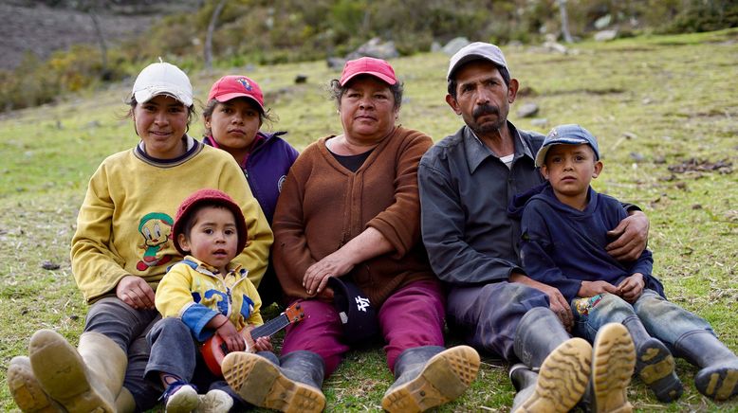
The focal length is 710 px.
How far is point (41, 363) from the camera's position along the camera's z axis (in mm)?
2609

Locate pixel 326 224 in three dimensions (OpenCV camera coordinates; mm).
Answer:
(-244, 107, 4078)

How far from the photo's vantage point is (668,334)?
3.19m

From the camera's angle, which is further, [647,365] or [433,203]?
[433,203]

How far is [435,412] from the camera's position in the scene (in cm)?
305

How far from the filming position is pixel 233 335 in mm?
3262

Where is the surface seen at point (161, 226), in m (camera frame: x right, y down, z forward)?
(-1.13, 0.11, 3.86)

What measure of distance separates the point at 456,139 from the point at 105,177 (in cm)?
202

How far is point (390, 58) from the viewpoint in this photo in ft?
64.0

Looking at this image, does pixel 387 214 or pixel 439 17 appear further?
pixel 439 17

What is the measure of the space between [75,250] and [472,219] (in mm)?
2189

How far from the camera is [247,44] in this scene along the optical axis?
94.1 feet

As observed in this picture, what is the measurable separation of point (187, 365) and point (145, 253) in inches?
38.9

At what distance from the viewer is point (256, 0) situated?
35406 millimetres

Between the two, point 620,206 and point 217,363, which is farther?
point 620,206

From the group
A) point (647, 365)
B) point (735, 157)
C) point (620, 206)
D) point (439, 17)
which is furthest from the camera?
point (439, 17)

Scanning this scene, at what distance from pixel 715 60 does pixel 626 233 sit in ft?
39.0

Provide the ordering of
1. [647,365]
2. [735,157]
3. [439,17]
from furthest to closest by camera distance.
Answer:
[439,17] → [735,157] → [647,365]

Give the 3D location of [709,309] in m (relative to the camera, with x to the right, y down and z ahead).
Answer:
(1.96, 0.59, 4.06)

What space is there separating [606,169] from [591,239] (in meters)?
4.56

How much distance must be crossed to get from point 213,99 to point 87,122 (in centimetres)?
1154

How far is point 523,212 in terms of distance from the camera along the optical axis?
149 inches

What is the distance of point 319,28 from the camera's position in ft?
94.2
